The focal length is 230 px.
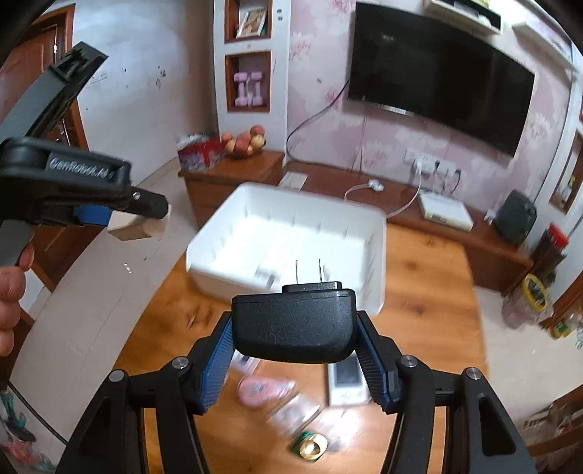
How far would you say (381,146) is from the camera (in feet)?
4.032

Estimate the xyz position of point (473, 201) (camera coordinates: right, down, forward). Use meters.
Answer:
(1.198, -0.263, 1.188)

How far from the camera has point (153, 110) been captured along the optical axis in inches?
68.31

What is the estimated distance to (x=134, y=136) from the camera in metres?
1.645

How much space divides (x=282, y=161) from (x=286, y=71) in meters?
0.540

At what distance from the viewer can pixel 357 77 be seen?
96.1 cm

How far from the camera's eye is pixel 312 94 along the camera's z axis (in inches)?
45.20

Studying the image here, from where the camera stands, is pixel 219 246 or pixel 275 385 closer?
pixel 275 385

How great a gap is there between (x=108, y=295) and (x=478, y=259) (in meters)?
2.192

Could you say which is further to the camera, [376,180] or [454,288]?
[376,180]

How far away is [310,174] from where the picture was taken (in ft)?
4.356

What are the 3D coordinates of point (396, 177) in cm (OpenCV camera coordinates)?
(64.8, -37.9, 131.8)

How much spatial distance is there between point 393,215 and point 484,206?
81.5cm

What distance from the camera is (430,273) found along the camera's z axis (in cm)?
43.6

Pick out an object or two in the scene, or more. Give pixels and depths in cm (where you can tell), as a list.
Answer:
- tray (375, 245)
- box (137, 226): 15.0 cm
- table (424, 291): 40.2 cm
- black adapter (294, 325): 10.1 cm

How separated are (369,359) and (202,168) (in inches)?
47.49

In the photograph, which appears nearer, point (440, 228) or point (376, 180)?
point (440, 228)

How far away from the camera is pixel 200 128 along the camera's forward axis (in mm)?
2459
